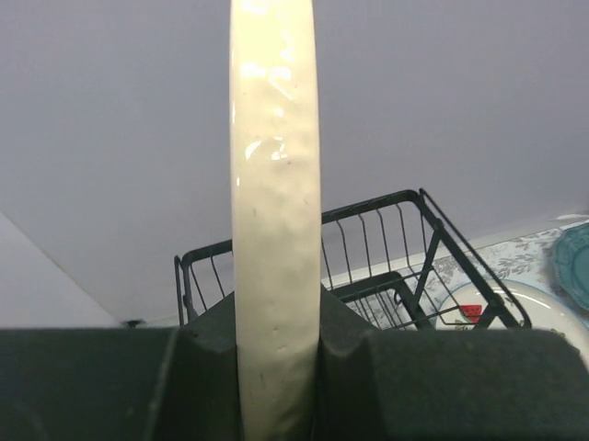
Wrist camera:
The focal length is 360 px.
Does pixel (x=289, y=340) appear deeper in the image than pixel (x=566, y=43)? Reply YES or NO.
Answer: NO.
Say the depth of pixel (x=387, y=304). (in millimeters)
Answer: 580
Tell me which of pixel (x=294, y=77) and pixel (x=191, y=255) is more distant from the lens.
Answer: pixel (x=191, y=255)
